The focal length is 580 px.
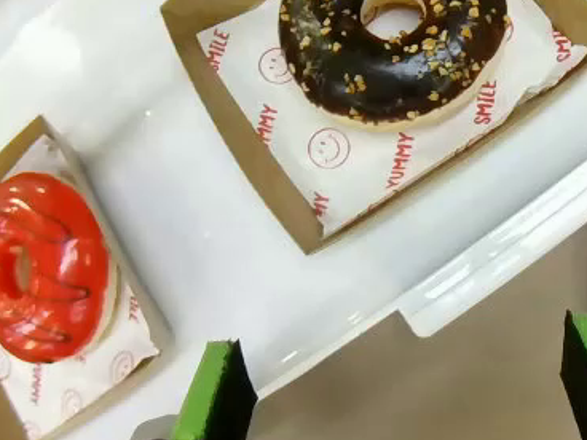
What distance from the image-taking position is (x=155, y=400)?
265 millimetres

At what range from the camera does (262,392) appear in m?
0.233

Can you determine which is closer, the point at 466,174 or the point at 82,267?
the point at 466,174

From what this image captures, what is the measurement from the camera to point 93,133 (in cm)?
28.8

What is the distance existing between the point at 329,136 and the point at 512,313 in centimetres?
10.8

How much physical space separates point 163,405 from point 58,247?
0.088 m

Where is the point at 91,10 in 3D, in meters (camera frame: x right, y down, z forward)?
(-0.115, -0.113, 0.294)

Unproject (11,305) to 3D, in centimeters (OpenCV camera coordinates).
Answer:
(-13.6, 4.3, 25.5)

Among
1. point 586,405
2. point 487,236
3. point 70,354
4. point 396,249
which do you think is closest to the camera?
point 586,405

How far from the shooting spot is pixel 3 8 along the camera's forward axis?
1.025ft

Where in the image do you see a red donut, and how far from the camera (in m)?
(37, 267), 0.251 m

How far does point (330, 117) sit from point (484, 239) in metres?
0.076

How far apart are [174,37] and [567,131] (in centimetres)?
17.0

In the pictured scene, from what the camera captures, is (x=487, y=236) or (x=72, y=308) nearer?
(x=487, y=236)

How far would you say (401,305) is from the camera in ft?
0.703

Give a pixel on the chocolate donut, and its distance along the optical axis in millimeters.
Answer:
(396, 16), 235 millimeters

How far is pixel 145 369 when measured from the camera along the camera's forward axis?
26.3 centimetres

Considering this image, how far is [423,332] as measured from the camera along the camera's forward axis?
8.28 inches

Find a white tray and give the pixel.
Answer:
(174, 45)

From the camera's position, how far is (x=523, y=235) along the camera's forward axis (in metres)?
0.202
